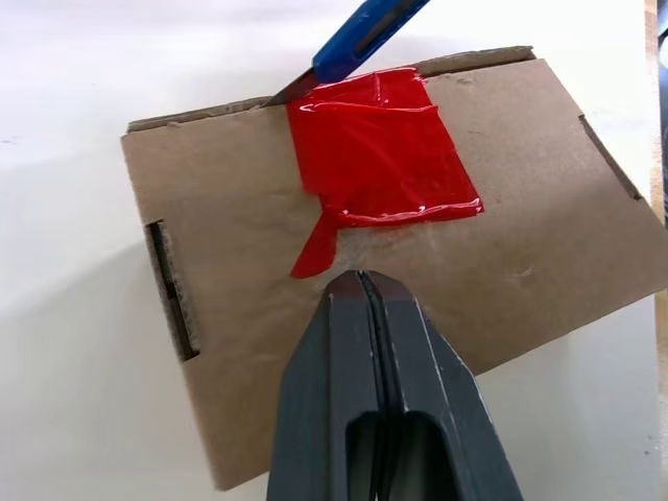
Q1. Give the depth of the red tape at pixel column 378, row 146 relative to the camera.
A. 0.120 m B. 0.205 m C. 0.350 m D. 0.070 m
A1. A

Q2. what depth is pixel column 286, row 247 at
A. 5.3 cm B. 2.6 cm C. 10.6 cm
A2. C

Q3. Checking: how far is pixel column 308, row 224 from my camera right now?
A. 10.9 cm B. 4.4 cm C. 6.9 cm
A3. A

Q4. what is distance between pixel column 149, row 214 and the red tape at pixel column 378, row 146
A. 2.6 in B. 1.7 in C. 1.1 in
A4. A

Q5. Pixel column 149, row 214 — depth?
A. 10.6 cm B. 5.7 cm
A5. A

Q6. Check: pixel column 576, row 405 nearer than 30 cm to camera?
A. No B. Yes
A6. B

